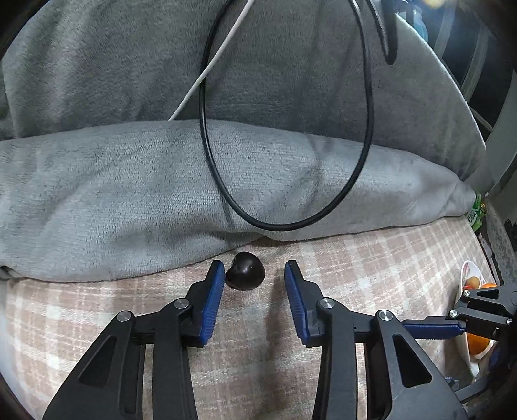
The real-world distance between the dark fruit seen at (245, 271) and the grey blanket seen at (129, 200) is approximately 0.08 metres.
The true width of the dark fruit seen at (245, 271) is 0.02 metres.
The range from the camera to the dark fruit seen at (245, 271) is 0.12 metres.
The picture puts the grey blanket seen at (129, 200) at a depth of 0.09 metres.
